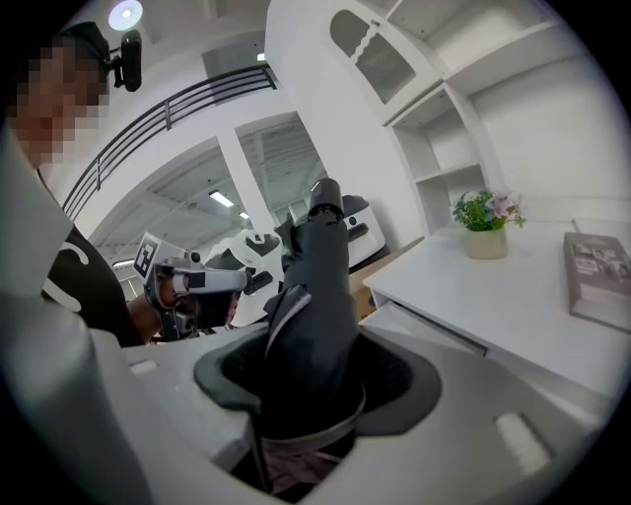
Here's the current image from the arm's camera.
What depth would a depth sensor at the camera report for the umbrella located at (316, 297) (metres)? Close to 0.094 m.
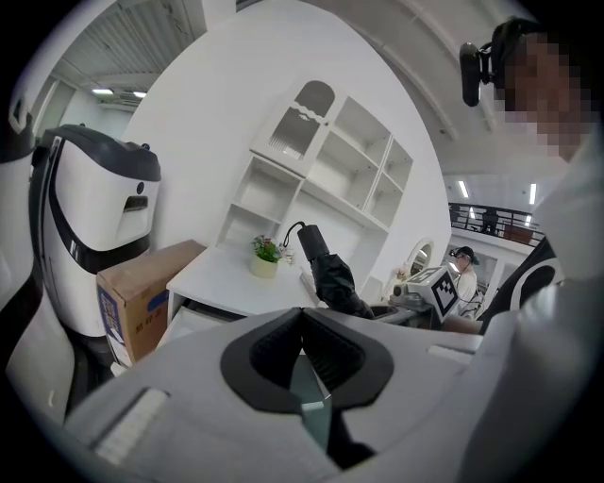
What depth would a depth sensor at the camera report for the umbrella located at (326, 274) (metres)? Close to 0.177 m.
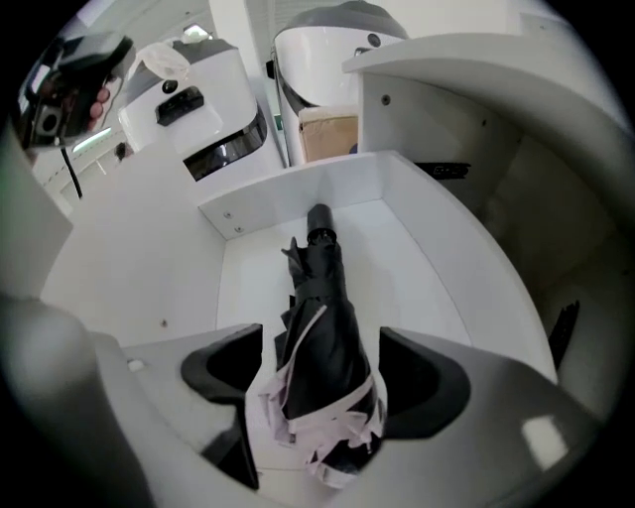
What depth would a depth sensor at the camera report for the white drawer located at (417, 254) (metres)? Close to 0.184 m.
